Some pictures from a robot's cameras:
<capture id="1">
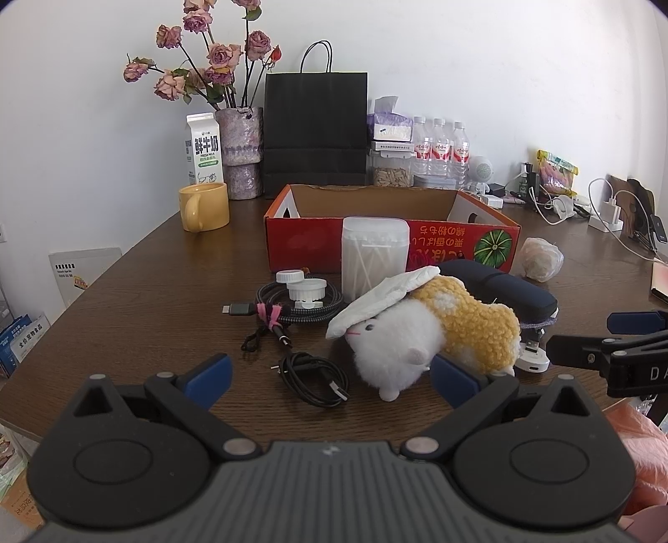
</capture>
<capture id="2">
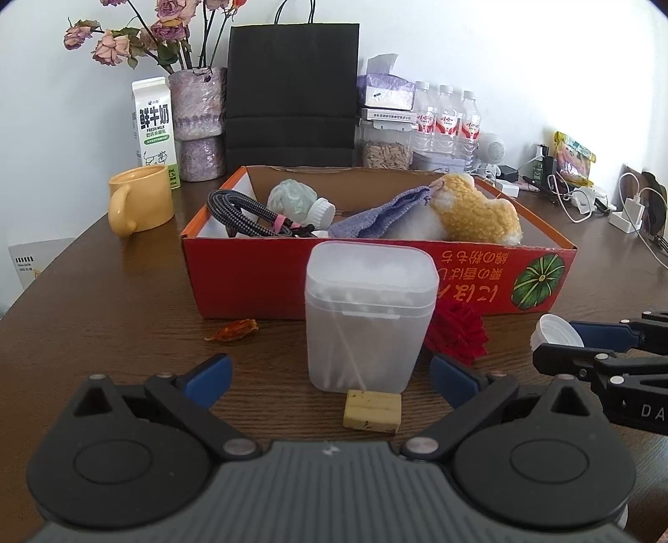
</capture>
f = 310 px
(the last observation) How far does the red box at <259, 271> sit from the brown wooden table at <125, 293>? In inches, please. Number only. 6.4
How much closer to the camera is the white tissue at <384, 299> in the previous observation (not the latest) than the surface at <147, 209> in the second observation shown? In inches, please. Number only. 5.3
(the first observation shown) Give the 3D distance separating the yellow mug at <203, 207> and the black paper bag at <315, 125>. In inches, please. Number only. 14.0
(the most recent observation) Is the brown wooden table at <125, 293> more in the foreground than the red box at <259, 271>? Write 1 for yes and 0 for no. 0
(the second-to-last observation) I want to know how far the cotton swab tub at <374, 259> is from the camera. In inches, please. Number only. 11.6
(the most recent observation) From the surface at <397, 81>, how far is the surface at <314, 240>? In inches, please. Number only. 19.0
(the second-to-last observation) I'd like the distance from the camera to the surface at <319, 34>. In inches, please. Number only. 26.1
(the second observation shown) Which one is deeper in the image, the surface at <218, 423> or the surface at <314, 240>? surface at <314, 240>
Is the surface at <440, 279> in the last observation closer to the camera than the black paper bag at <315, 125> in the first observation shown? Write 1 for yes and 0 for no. 1
